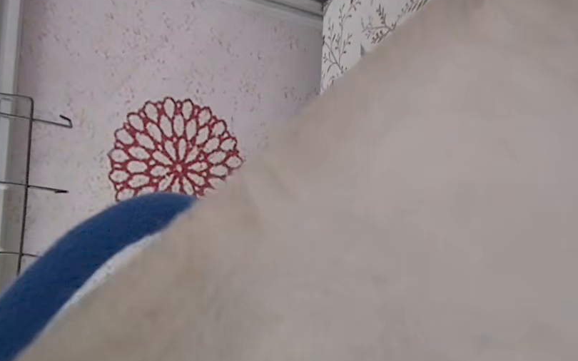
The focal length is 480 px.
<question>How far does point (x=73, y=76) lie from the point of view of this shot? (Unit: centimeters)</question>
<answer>58.5</answer>
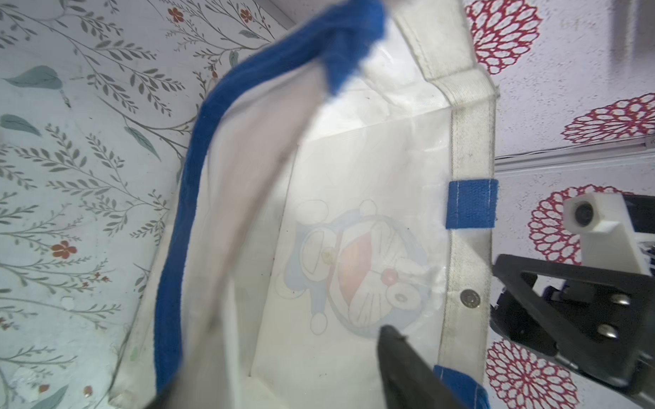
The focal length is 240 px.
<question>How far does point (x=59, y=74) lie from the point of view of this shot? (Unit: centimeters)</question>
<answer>18.0</answer>
